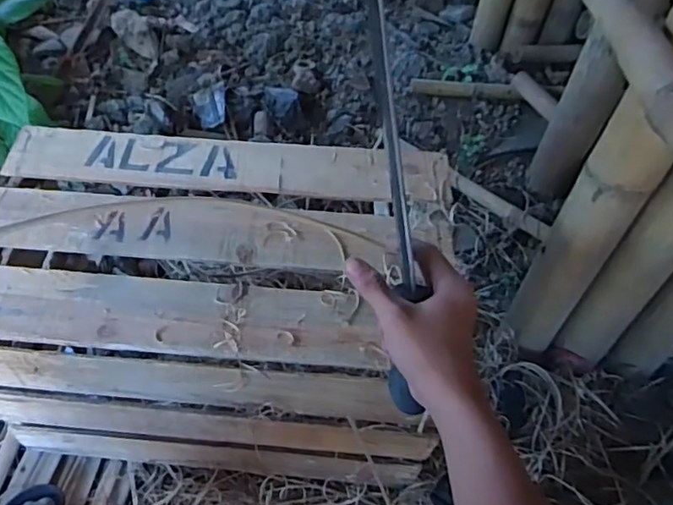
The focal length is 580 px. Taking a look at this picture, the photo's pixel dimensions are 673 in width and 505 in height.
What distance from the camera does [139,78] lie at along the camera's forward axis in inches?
57.02

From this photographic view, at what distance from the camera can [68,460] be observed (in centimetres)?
84.5

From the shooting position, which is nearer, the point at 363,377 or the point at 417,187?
the point at 363,377

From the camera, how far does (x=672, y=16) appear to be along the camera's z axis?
2.139 feet

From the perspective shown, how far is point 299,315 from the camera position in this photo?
0.620 meters

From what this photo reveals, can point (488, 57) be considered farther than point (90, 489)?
Yes

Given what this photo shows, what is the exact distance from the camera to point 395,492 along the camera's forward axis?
819 mm

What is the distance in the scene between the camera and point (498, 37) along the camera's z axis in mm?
1597

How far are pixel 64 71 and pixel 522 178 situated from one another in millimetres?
1122

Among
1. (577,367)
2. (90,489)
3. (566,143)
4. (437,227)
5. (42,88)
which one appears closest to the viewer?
(437,227)

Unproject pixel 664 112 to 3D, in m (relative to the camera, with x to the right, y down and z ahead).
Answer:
(0.267, -0.114, 0.530)

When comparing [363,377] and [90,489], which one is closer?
[363,377]

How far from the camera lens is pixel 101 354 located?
585mm

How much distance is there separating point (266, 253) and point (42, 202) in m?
0.298

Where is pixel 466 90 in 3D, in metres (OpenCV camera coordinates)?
(0.295, -0.377, 1.441)

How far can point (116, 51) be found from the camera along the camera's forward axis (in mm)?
1487

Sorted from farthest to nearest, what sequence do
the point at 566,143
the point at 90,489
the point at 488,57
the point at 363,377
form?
the point at 488,57 > the point at 566,143 > the point at 90,489 > the point at 363,377

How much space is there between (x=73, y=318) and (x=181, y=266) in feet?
1.622

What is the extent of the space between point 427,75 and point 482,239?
1.687 ft

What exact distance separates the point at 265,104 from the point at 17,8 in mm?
585

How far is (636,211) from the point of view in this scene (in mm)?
791

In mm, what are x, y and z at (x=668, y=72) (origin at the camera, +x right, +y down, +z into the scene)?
(287, -156, 566)

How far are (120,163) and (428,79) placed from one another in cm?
93.4
